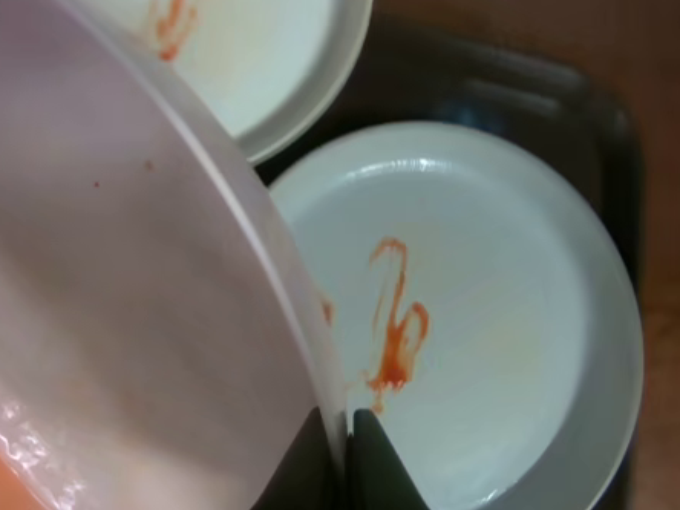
the surface at [402, 271] depth (from camera)	22.8 cm
depth order the surface at [337, 317] vs the surface at [114, 106] - farther	the surface at [337, 317]
nearer to lens (the surface at [578, 54] / the surface at [111, 417])	the surface at [111, 417]
estimated depth of the surface at [474, 284]	23.4 cm
distance from camera to the surface at [39, 343]	15.5 cm
distance from the surface at [578, 54] to the surface at [39, 343]	29.9 cm
direct distance the surface at [337, 317]–the surface at [474, 284]	6.7 cm
